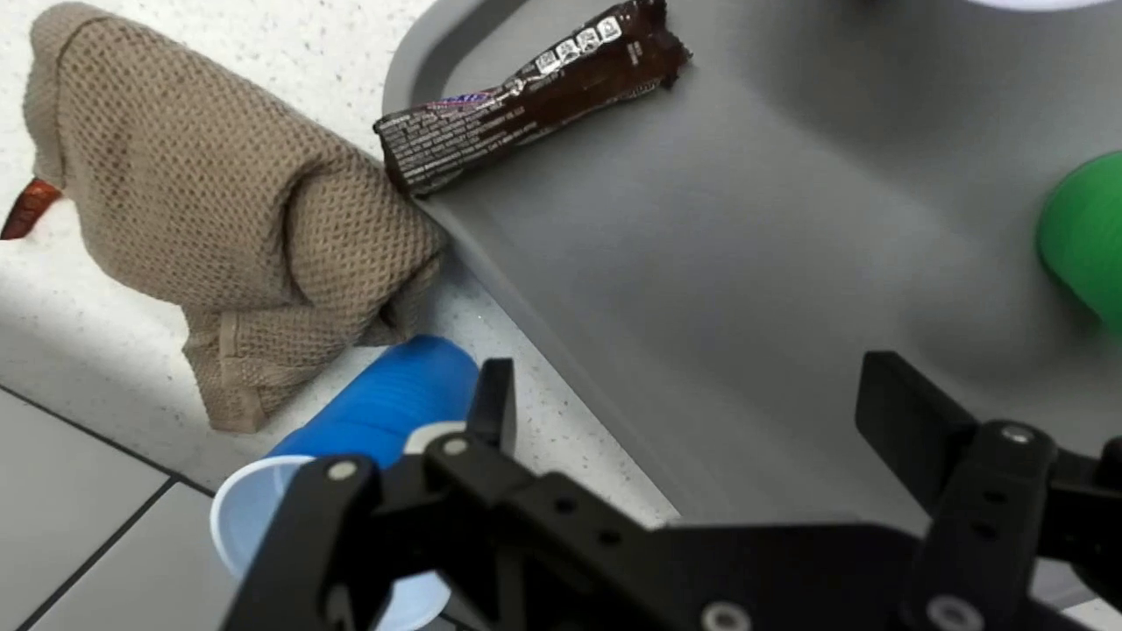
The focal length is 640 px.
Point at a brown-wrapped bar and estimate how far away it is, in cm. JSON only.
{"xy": [526, 91], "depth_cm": 23.7}
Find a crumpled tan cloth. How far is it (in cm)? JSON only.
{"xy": [202, 176], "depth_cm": 25.1}
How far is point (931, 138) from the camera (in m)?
0.256
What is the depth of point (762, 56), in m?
0.251
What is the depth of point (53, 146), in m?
0.288
